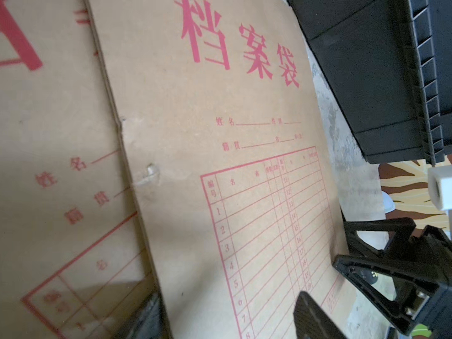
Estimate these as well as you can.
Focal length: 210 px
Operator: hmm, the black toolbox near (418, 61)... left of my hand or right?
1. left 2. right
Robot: 2
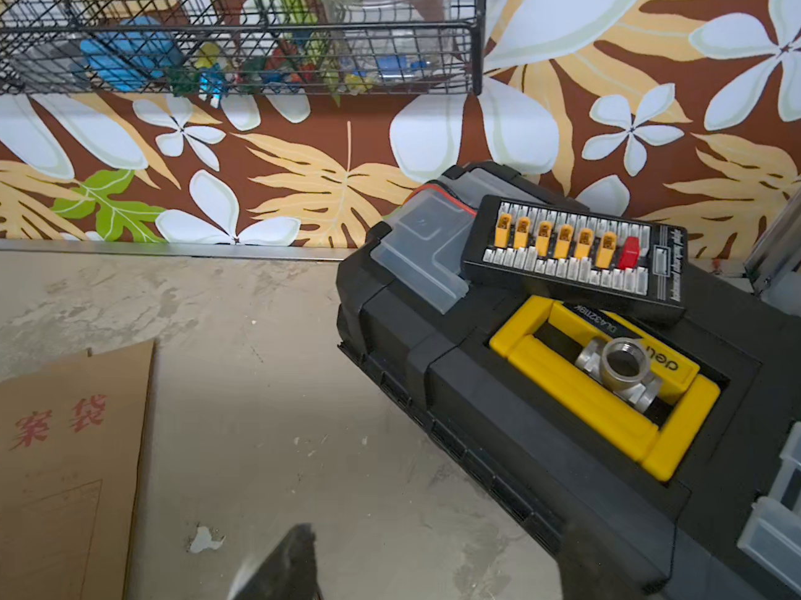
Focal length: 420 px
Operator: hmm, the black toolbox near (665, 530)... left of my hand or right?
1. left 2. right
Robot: 2
